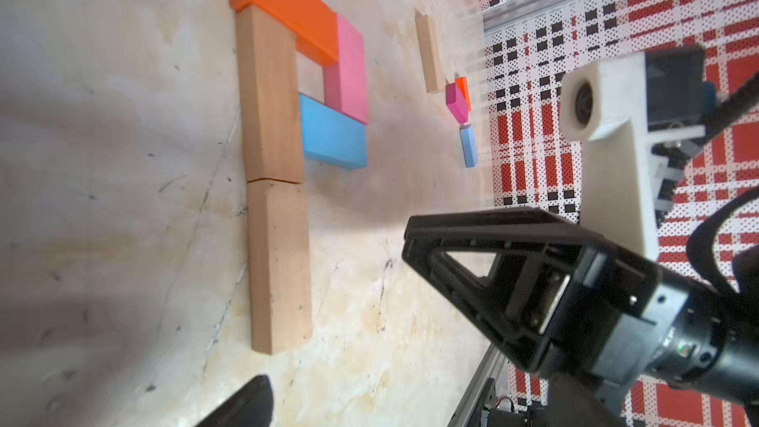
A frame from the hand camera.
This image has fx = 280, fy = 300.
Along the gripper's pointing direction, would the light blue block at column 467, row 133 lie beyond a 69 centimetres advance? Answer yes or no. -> no
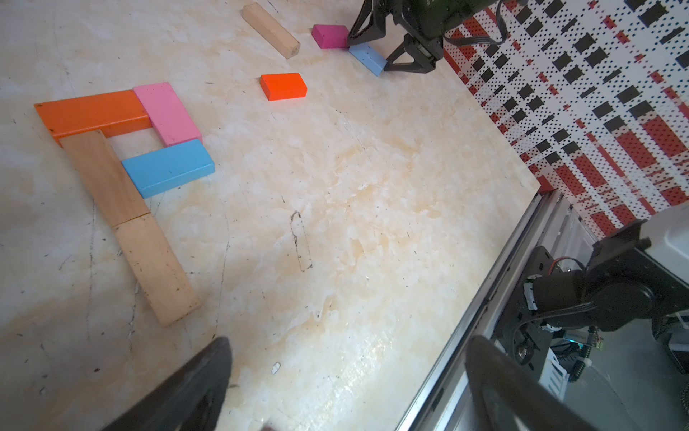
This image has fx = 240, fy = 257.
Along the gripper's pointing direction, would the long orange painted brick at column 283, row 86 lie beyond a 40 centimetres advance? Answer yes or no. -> no
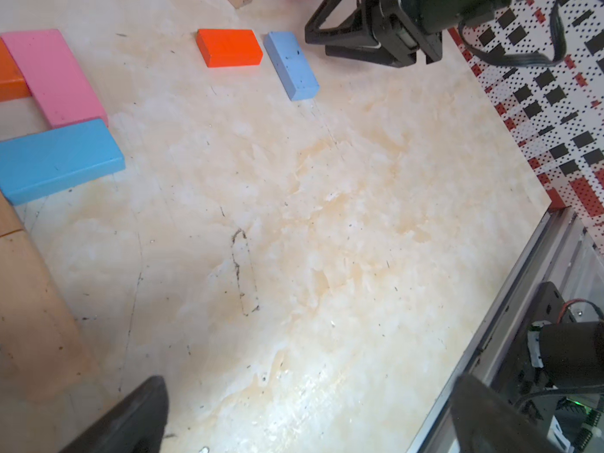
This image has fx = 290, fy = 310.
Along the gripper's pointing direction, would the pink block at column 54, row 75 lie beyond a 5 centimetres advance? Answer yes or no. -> yes
